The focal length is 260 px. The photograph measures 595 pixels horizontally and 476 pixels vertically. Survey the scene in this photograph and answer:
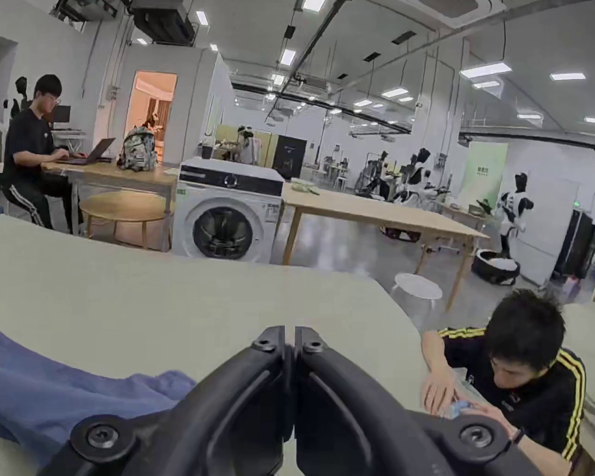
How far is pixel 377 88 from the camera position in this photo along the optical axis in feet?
25.03

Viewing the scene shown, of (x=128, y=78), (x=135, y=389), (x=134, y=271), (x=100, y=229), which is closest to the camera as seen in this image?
(x=135, y=389)

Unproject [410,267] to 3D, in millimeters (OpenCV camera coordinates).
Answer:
(1445, 391, 3205)

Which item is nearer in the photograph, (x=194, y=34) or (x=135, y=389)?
(x=135, y=389)

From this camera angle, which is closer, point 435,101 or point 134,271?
point 134,271

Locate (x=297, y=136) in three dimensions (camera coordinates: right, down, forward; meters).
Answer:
(0.020, -3.174, 7.871)

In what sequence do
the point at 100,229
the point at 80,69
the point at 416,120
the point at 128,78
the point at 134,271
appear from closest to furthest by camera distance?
1. the point at 134,271
2. the point at 100,229
3. the point at 80,69
4. the point at 128,78
5. the point at 416,120

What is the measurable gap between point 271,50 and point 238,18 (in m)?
1.56

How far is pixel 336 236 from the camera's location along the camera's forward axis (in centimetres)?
396.6

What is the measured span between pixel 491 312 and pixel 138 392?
9.915ft

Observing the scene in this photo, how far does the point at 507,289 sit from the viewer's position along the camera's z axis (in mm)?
2899

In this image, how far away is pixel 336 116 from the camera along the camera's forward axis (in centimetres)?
762.0

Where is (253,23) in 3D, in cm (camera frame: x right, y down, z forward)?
(-136.7, -672.3, 640.4)

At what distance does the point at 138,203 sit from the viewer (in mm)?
1752

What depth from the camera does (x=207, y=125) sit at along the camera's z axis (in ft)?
19.94

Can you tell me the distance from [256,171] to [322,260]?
1656 mm

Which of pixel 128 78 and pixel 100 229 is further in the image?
pixel 128 78

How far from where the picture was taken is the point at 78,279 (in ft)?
1.99

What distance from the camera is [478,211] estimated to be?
153.49 inches

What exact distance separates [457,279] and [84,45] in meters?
7.86

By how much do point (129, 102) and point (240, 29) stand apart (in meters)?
4.40

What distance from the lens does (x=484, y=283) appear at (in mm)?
2990

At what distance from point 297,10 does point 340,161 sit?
4782 millimetres
